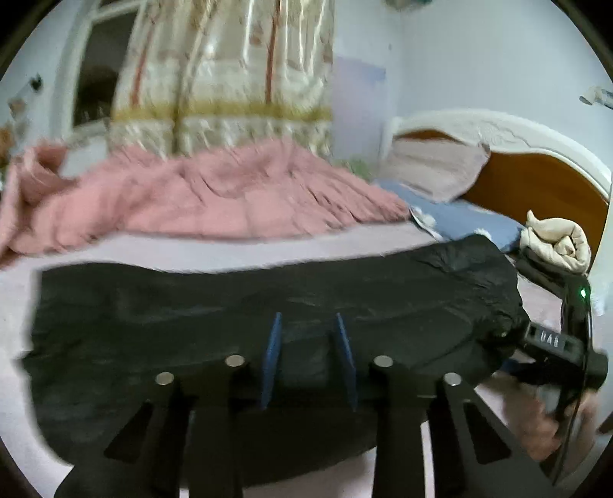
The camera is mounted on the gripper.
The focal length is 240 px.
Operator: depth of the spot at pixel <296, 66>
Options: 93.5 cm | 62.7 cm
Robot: 93.5 cm
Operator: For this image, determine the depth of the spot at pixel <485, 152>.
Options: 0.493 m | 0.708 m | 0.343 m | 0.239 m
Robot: 0.708 m
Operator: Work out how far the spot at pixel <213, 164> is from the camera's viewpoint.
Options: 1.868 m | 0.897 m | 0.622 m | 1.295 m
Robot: 0.622 m
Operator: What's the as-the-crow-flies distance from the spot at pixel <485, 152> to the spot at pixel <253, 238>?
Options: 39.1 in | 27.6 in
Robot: 39.1 in
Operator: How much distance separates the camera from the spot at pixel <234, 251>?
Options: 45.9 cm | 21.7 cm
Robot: 45.9 cm
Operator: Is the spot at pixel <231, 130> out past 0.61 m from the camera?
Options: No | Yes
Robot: Yes
